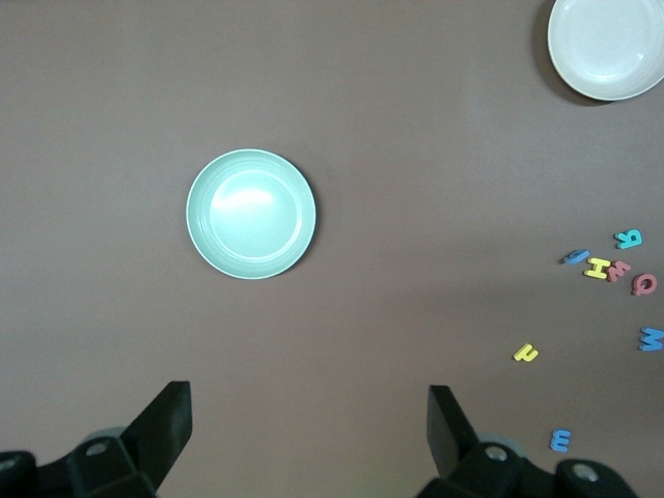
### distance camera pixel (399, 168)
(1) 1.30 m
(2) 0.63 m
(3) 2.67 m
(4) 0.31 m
(2) 0.63 m

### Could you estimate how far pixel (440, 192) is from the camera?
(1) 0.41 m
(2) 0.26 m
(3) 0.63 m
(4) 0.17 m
(3) 0.63 m

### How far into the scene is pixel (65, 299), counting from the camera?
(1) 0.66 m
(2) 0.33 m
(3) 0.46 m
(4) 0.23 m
(1) 0.66 m

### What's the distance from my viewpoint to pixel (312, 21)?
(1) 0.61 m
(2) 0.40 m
(1) 0.61 m

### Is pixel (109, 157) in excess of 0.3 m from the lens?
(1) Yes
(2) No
(1) Yes

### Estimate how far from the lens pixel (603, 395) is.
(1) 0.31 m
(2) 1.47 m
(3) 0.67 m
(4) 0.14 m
(3) 0.67 m

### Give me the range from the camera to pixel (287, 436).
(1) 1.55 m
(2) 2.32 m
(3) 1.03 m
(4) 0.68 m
(4) 0.68 m

